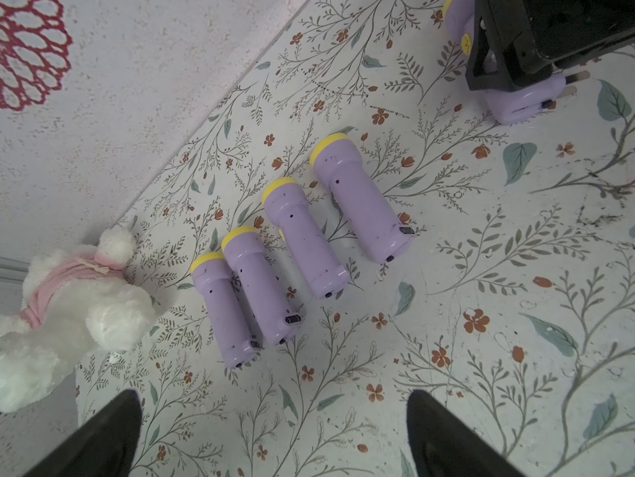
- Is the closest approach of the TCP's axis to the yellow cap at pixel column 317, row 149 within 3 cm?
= nope
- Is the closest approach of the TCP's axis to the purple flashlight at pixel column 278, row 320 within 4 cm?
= nope
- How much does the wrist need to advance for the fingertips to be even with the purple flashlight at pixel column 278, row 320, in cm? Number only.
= 14.4
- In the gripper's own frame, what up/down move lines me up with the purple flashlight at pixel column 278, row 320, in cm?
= down: 8.9
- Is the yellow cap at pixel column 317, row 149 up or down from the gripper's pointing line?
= up
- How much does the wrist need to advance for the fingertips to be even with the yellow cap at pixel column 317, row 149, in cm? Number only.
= 22.2
